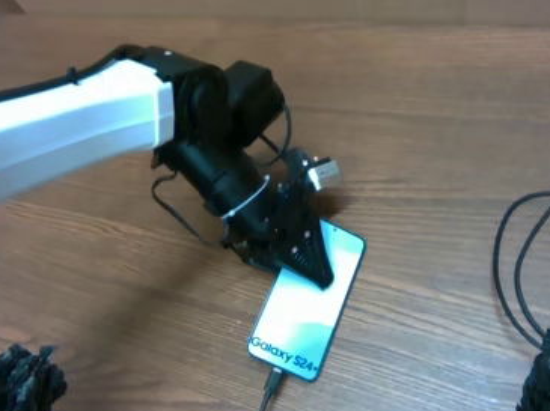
### Find: distance between gripper tips and the phone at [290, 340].
A) 41.2 cm
B) 27.3 cm
A) 41.2 cm

